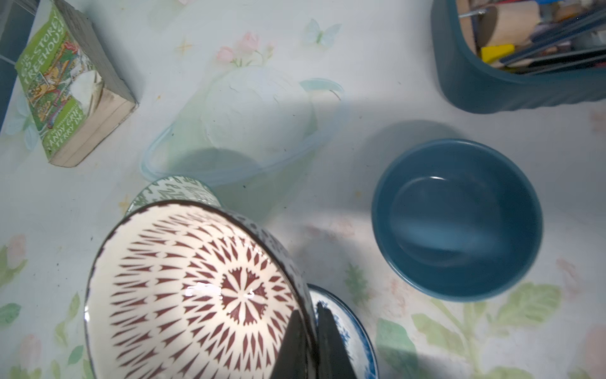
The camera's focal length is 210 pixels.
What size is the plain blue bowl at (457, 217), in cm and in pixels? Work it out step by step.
Real span: about 11.9 cm
Opposite edges: (401, 276), (513, 163)
Apparent span = sqrt((513 - 401)^2 + (276 - 163)^2) = 159 px
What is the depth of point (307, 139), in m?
0.246
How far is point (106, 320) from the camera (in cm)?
11.5
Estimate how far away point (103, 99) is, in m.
0.275
